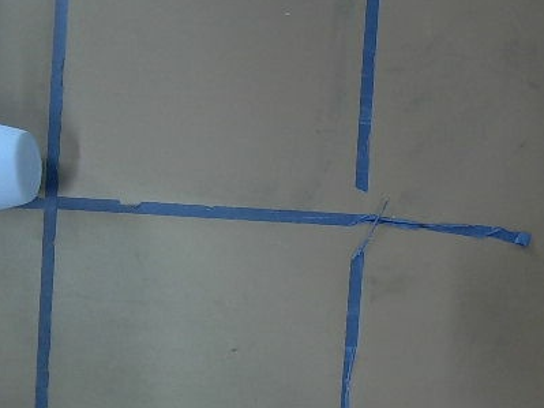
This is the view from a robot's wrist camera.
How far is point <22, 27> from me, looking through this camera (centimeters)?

51.9 cm

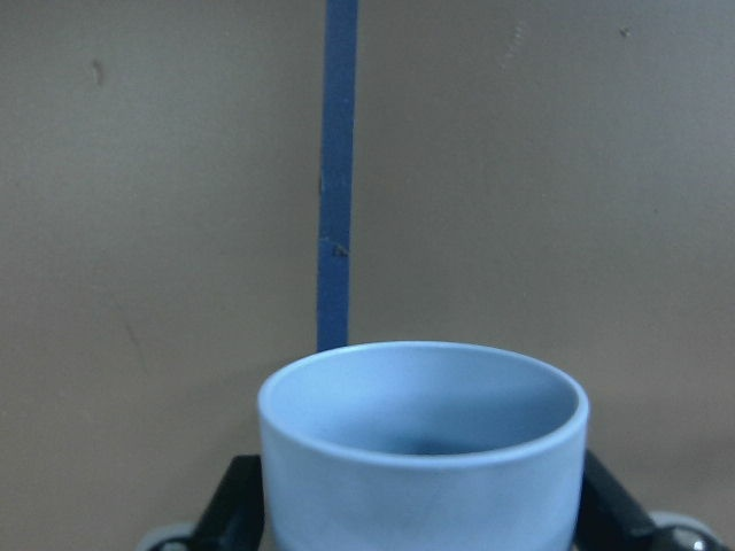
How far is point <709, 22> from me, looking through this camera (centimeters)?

17.8 cm

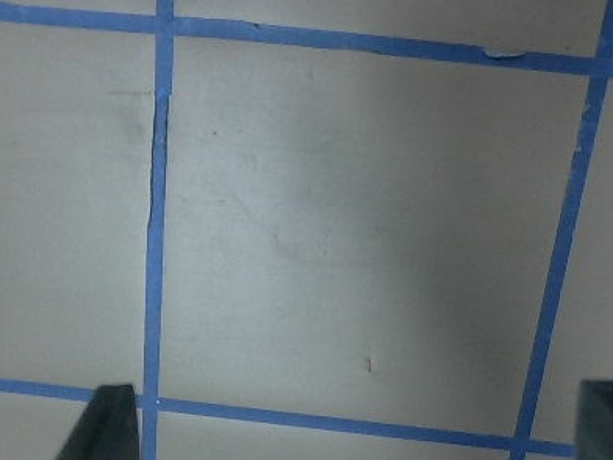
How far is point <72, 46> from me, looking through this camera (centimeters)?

40.6 cm

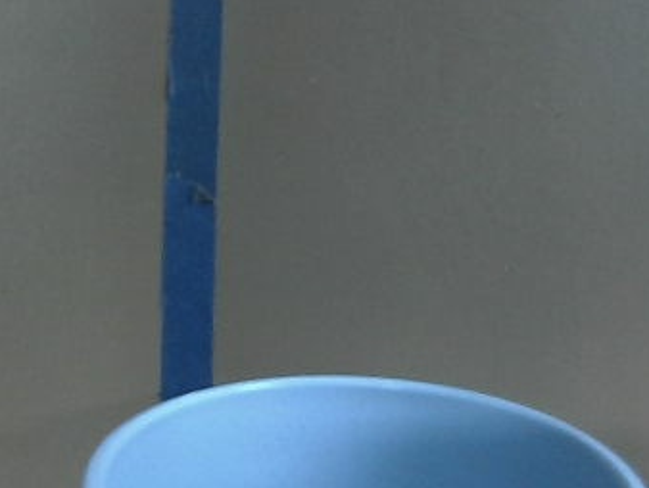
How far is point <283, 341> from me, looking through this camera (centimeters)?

18.0 cm

